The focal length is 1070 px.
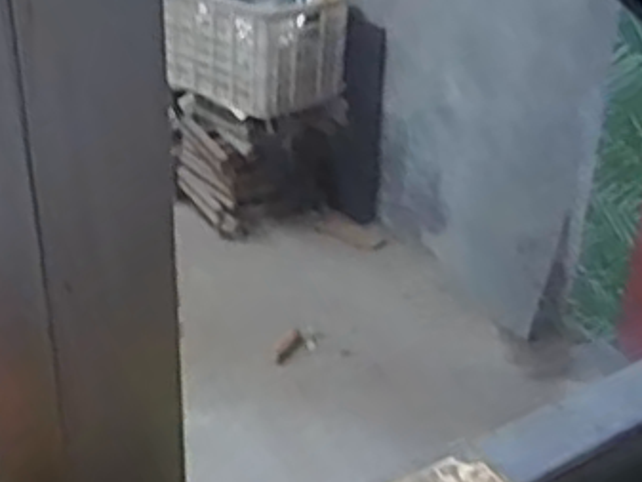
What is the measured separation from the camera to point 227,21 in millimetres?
2816

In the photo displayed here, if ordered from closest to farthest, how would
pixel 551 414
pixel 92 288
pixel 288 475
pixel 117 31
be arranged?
pixel 117 31 < pixel 92 288 < pixel 551 414 < pixel 288 475

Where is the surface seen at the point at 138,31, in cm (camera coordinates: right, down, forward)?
(-7.6, -8.7, 44.1)

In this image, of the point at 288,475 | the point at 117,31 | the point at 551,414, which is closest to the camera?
the point at 117,31

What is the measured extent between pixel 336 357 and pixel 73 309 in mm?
2176

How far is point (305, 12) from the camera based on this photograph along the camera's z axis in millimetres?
2858

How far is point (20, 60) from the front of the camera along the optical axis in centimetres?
42.0

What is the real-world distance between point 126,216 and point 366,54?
249.6 centimetres

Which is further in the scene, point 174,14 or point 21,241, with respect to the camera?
point 174,14

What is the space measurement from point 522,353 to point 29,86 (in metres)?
2.409

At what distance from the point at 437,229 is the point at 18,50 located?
100.98 inches

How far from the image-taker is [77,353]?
0.495 m

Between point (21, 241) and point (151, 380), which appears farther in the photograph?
point (151, 380)

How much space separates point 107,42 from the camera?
1.431 feet

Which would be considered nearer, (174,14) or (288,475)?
(288,475)

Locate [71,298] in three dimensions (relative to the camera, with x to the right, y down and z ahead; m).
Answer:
(-0.114, 0.026, 0.482)

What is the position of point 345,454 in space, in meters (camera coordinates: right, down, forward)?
(0.058, 0.513, 2.578)

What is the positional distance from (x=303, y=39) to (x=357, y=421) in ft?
3.400

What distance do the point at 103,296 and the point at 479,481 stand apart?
23.5 centimetres

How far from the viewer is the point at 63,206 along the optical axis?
0.461m

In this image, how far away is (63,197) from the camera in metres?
0.459

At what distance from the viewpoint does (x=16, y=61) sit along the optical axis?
0.419 m

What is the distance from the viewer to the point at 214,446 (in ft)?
8.049
